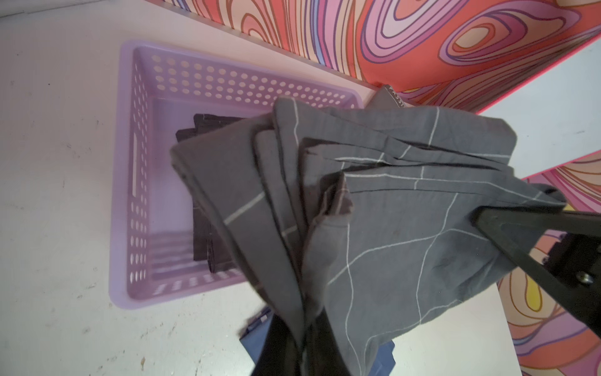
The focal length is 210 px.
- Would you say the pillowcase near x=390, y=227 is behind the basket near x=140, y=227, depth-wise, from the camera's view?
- No
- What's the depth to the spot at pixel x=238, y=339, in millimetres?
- Roughly 266 mm
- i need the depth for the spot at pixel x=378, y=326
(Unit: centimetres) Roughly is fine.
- Roughly 17 cm
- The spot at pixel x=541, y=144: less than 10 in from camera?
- No
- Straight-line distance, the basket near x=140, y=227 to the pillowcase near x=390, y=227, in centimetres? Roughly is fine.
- Roughly 24 cm
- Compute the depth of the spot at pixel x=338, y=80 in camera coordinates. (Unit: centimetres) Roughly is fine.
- Roughly 50 cm
